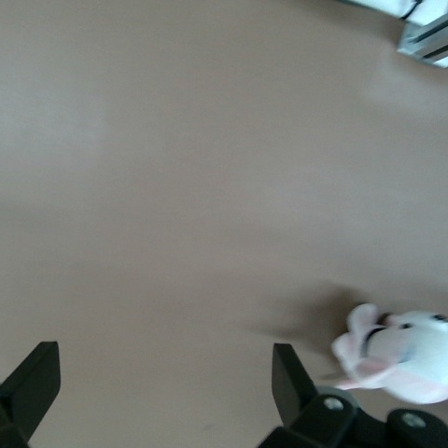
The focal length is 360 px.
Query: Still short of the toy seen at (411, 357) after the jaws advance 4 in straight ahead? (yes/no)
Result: yes
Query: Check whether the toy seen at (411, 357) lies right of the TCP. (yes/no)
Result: yes
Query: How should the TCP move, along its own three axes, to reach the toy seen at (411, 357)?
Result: right: 10.6 in, then down: 4.3 in, then forward: 9.6 in
